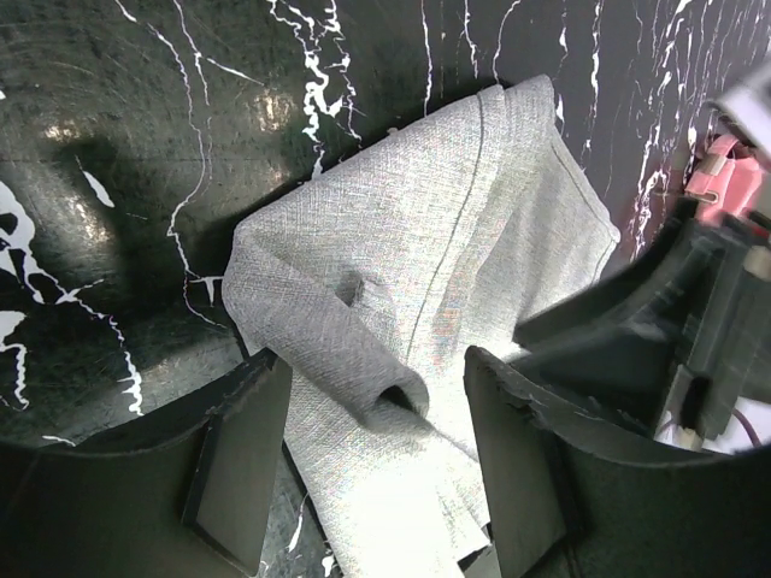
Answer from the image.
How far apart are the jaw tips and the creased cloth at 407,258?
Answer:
59 millimetres
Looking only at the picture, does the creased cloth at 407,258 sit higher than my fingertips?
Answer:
yes
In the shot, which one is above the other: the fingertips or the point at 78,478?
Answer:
the fingertips
